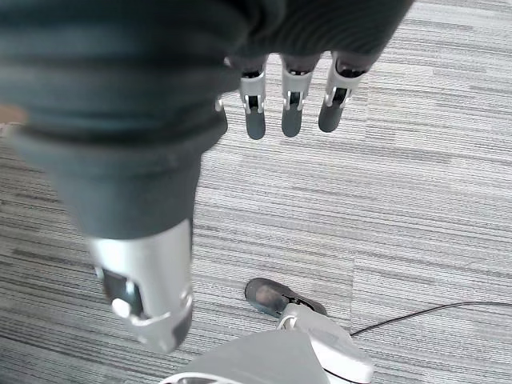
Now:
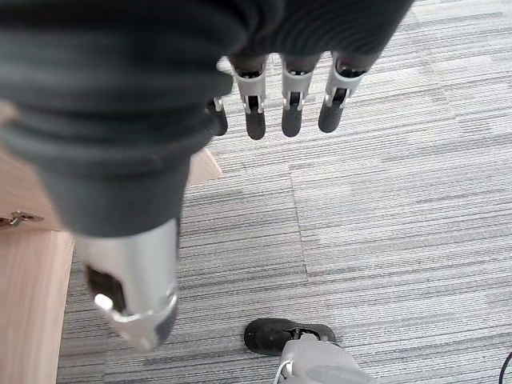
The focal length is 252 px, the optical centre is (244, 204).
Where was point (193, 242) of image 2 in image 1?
hidden
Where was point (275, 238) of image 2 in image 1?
hidden
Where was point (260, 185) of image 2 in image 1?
hidden
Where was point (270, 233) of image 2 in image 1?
hidden
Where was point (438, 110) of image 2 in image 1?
[352, 110]
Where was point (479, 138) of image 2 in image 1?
[378, 146]
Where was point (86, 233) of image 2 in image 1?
on the gripper
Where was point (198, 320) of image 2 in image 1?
[66, 232]
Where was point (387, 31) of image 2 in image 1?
on the gripper
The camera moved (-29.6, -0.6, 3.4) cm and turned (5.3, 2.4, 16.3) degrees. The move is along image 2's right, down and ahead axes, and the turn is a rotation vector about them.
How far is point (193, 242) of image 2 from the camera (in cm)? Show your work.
Match in image 1: hidden, so can't triangulate
Depth ~ 56.6 cm
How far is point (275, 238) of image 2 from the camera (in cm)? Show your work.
Match in image 1: hidden, so can't triangulate
Depth ~ 55.2 cm
